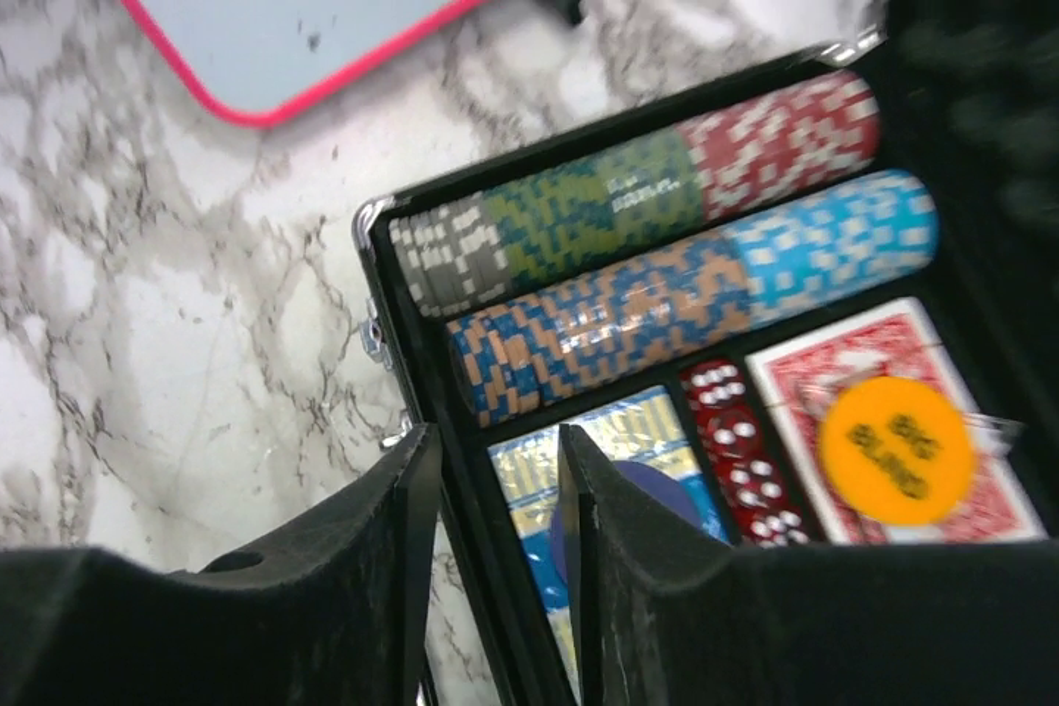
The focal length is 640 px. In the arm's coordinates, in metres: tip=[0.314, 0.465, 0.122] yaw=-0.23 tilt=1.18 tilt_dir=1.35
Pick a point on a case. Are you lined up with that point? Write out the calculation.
Case: pixel (1003, 80)
Going straight down, the gripper lands at: (516, 476)
Offset right in the image: about 0.166 m
Offset up in the image: about 0.122 m
Image right, in the arm's axes = (cos(yaw), sin(yaw)) = (cos(-0.23), sin(-0.23)) = (0.974, -0.228)
Image up, in the arm's axes = (-sin(yaw), cos(yaw)) = (0.228, 0.974)
Move = offset right * image right + offset up * image up = 0.166 * (0.974, -0.228) + 0.122 * (0.228, 0.974) = (0.190, 0.081) m
Target = tip + move = (0.314, 0.465) + (0.190, 0.081) = (0.504, 0.546) m
Distance to move = sqrt(0.190^2 + 0.081^2) = 0.207 m
Lined up (within 0.02 m)? 0.207 >= 0.02, so no
